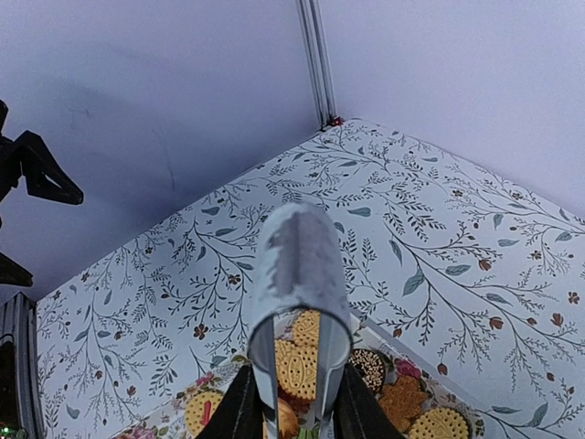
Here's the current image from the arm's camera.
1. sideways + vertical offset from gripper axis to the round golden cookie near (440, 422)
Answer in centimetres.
In the end effector's frame, pointing the fingers straight at the round golden cookie near (440, 422) calls for a shift of 11cm to the right and 14cm down.
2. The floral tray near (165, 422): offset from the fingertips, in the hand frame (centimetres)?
The hand-frame displacement from the fingertips to the floral tray near (165, 422) is 12cm to the left, 19cm down and 7cm forward.
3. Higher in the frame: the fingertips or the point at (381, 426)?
In the frame, the fingertips appear higher than the point at (381, 426).
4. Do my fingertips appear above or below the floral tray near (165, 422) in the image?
In the image, the fingertips are above the floral tray near (165, 422).
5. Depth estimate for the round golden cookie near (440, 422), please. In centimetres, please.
The round golden cookie near (440, 422) has a depth from the camera of 19cm.
